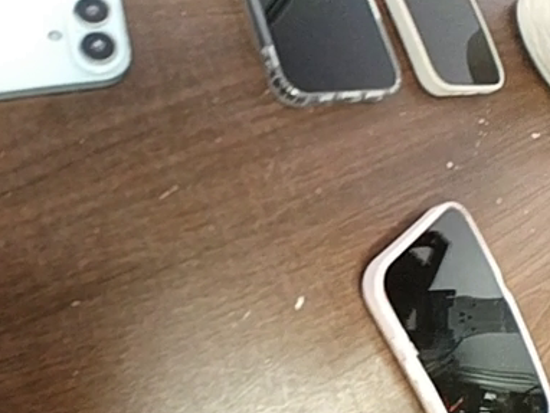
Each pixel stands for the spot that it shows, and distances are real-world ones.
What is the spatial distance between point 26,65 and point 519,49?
33.2 centimetres

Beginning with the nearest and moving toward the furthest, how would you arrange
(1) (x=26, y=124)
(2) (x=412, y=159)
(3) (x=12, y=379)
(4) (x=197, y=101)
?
(3) (x=12, y=379), (1) (x=26, y=124), (4) (x=197, y=101), (2) (x=412, y=159)

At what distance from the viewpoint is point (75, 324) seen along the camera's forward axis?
0.156 meters

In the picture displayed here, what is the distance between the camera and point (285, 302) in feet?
0.636

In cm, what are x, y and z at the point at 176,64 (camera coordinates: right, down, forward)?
(-4.1, -6.1, 19.7)

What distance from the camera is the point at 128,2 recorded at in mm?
194

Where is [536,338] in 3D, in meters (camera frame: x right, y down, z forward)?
(0.162, 0.079, 0.262)

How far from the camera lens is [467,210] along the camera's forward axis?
0.834 ft

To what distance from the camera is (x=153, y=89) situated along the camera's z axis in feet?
0.623

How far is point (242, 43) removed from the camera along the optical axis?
21.4 centimetres

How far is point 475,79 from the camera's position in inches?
10.61

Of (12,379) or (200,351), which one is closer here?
(12,379)

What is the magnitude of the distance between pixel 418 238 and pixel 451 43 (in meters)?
0.127

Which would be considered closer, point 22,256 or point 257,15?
point 22,256

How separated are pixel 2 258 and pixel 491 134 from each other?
27.3 centimetres

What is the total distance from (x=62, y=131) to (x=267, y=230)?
0.090m

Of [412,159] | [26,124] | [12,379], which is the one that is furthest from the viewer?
[412,159]

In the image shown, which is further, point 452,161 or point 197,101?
point 452,161

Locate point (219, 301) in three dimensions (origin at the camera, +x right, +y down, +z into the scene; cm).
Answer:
(-2.1, 3.6, 18.2)

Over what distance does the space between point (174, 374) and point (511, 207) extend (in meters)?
0.219

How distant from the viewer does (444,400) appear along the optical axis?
0.678 ft

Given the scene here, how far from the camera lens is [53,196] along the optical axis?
0.163 meters

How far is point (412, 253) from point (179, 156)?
0.368 feet
